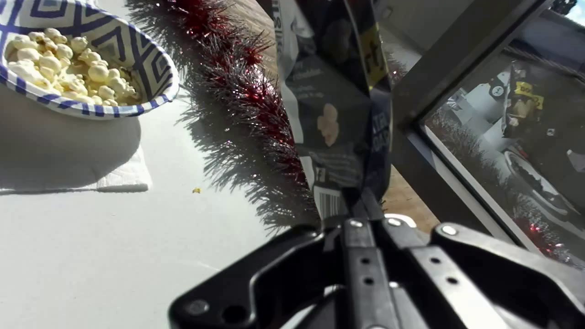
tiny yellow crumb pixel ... (196, 190)
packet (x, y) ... (324, 164)
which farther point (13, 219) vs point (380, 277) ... Point (13, 219)
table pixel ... (137, 265)
